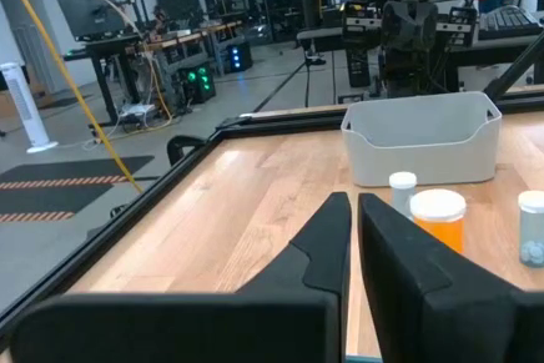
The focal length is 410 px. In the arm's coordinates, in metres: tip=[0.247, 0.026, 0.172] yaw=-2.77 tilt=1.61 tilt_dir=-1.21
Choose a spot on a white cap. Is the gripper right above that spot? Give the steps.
White cap: at (437, 205)
Spot straight below the gripper: below the picture
Gap right in the picture ≈ 0.072 m
Gap up in the picture ≈ 0.204 m
Picture right, in the arm's axes = (cos(yaw), sin(yaw)) = (cos(-2.77), sin(-2.77)) = (-0.932, -0.363)
Picture up, in the arm's axes = (-sin(yaw), cos(yaw)) = (0.363, -0.932)
Move = gap right × picture right + gap up × picture up = 0.072 × (-0.932, -0.363) + 0.204 × (0.363, -0.932) = (0.007, -0.216) m
New position = tip + move = (0.247, 0.026) + (0.007, -0.216) = (0.254, -0.190) m
Distance to move = √(0.007² + (-0.216)²) = 0.216 m
Lined up (within 0.02 m)? 0.216 ≥ 0.02, so no
